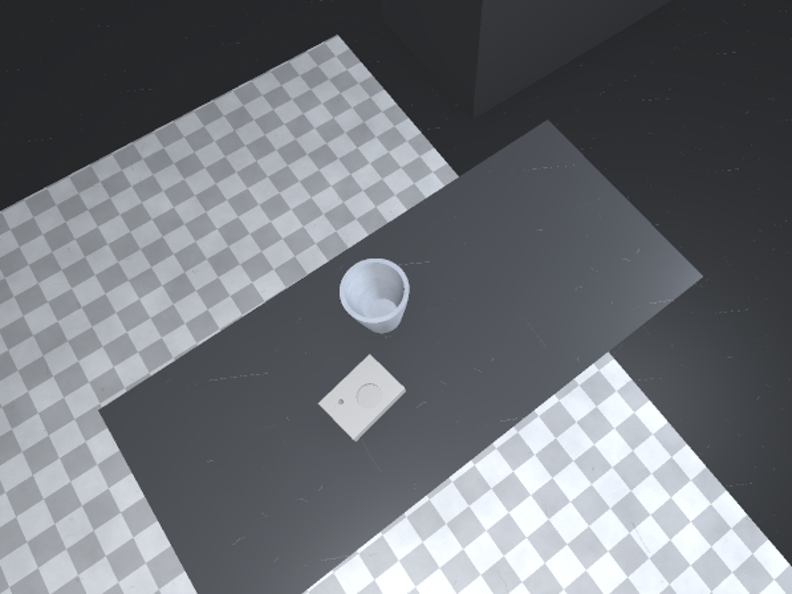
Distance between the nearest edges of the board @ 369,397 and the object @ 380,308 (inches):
1.0
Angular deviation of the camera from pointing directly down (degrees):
22
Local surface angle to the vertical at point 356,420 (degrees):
90
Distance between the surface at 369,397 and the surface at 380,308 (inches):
3.9
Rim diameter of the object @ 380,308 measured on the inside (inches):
2.3
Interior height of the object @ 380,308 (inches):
2.7
